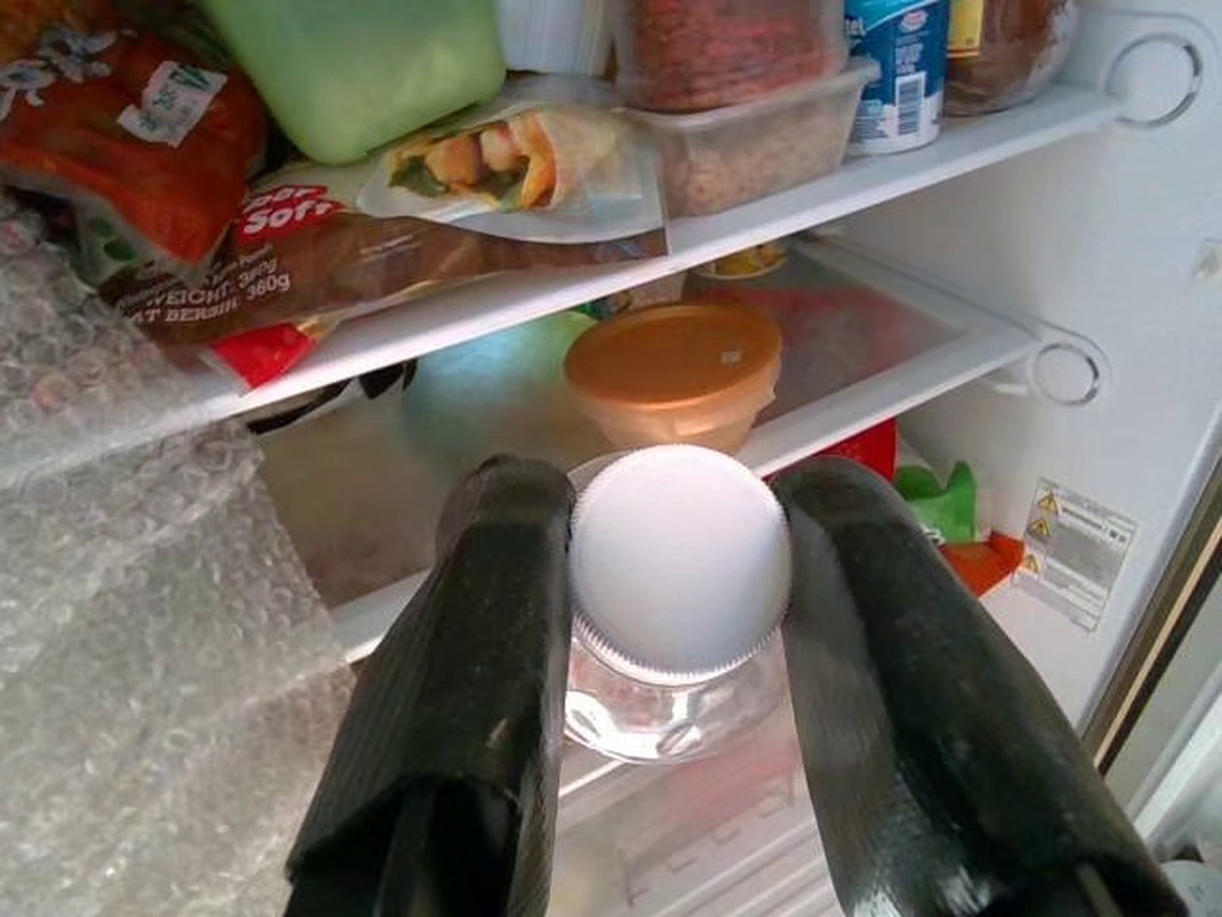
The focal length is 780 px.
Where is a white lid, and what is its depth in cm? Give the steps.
Position in the image: (680, 535)
Opposite edges: (679, 446), (679, 682)
Size in pixels = 682 - 446 = 236 px
True size ≈ 2.8 cm
Depth = focal length · true size / size in pixels = 780 · 2.8 / 236 = 9.3 cm
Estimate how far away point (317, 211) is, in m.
0.29
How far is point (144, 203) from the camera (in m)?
0.26
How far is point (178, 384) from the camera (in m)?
0.26
